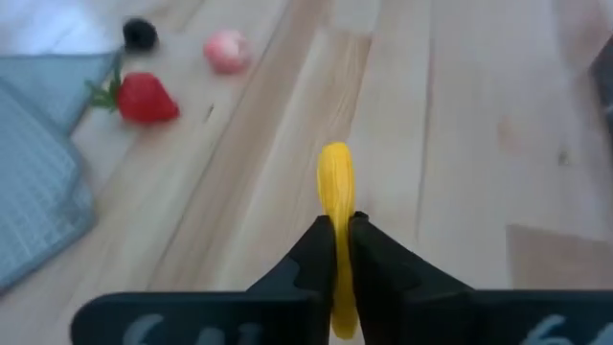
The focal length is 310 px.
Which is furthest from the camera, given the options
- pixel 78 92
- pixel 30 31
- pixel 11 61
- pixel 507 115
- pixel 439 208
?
pixel 30 31

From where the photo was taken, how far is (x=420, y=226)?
159 mm

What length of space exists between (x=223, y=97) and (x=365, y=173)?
115mm

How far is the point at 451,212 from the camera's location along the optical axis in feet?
0.534

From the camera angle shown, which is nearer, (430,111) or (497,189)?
(497,189)

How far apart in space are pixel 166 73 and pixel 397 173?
18.8cm

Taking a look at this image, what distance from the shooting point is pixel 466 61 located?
0.748 feet

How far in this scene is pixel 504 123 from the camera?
0.638 ft

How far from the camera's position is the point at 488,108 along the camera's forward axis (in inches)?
7.94

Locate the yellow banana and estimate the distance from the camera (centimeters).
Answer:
(335, 195), 10.9 centimeters

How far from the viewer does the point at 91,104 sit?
0.222 m

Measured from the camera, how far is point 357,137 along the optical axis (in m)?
0.194

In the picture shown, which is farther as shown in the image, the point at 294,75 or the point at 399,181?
the point at 294,75

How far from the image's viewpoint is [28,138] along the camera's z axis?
200 mm

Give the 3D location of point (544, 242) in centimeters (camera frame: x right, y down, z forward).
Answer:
(11.6, 3.3, 15.1)

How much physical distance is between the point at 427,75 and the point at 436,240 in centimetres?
12.6

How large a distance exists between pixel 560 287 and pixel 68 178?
0.264 meters

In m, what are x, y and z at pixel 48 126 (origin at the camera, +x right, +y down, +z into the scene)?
(-0.175, -0.033, 0.205)
